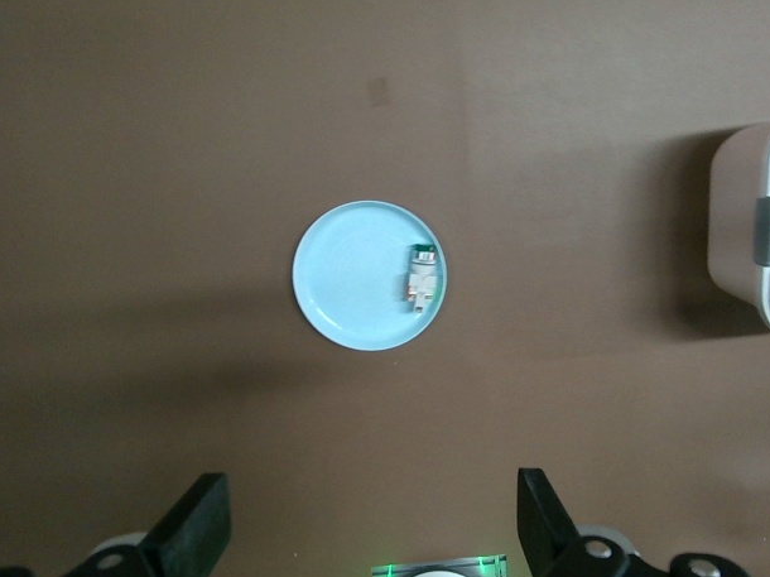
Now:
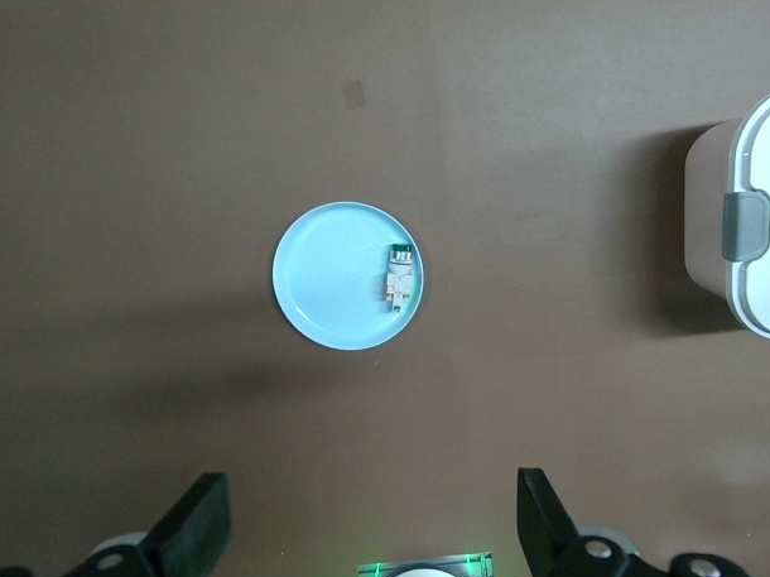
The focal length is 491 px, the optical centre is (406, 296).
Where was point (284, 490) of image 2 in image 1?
[299, 491]
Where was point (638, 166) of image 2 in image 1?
[663, 168]
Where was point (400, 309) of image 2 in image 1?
[422, 310]
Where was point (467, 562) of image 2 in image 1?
[480, 564]
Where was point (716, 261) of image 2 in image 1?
[744, 266]
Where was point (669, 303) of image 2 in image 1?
[691, 307]
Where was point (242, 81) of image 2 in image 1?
[266, 77]
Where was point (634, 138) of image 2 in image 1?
[660, 140]
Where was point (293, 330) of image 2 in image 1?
[312, 329]
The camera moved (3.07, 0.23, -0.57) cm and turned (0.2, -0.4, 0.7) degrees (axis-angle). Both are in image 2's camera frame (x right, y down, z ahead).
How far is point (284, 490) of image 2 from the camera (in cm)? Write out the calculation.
Same point in image 1: (299, 491)
Lens distortion: small
With the camera's turn undone = (299, 491) rotated by (-0.2, 0.4, -0.7) degrees = (305, 494)
Parallax in x = 305 - 284 = 21 px
Pixels from centre = 305 - 406 = -101 px
Depth = (focal length * move right - pixels from centre * move ahead) / parallax = (491 * 3.07 - (-101) * (-0.57)) / 21 = (1507.37 - 57.57) / 21 = 1449.8 / 21 = 69.0 cm
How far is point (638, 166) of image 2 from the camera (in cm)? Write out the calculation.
Same point in image 1: (663, 168)
Lens distortion: small
With the camera's turn undone = (663, 168) rotated by (-0.2, 0.4, -0.7) degrees = (666, 166)
Parallax in x = 666 - 638 = 28 px
Pixels from centre = 666 - 406 = 260 px
Depth = (focal length * move right - pixels from centre * move ahead) / parallax = (491 * 3.07 - 260 * (-0.57)) / 28 = (1507.37 - (-148.2)) / 28 = 1655.57 / 28 = 59.1 cm
